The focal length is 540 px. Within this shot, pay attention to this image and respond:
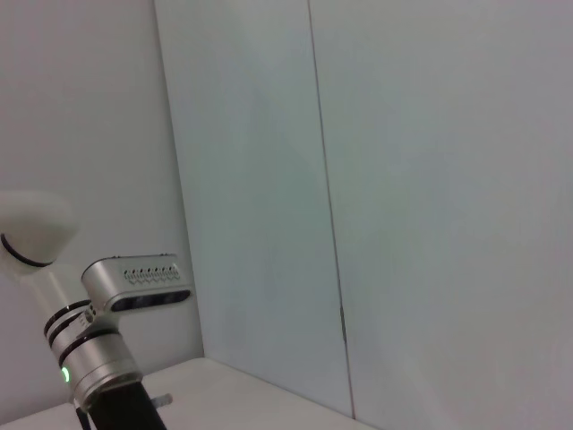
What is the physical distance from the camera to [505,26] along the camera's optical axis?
47.8 cm

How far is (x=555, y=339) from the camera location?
48.1 centimetres

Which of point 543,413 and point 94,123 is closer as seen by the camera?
point 543,413

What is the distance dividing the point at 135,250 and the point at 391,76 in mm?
562

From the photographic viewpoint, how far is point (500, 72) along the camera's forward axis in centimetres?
48.8

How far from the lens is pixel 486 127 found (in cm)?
50.5

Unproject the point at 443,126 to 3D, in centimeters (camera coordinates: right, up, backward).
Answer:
(14.9, 8.9, -53.9)

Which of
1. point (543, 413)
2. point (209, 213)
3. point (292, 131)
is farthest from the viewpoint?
point (209, 213)

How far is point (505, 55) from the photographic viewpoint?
48.2 centimetres

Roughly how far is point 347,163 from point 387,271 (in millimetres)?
137

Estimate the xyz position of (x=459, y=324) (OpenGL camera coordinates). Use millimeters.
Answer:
(170, -111, -556)

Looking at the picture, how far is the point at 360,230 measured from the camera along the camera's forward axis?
2.134 feet

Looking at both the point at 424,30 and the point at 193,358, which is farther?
the point at 193,358

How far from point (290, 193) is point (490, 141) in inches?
12.16

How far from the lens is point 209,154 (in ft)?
2.966

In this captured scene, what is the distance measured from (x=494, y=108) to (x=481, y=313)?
7.72 inches

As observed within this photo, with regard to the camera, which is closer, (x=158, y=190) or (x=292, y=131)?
(x=292, y=131)

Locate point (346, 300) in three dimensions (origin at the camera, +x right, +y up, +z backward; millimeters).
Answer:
(68, -107, -689)

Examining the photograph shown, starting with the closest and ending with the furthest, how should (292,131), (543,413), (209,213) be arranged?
1. (543,413)
2. (292,131)
3. (209,213)

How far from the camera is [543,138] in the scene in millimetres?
467

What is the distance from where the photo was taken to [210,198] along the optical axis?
0.922 meters

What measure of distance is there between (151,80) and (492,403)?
742mm

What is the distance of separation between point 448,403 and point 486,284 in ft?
0.479
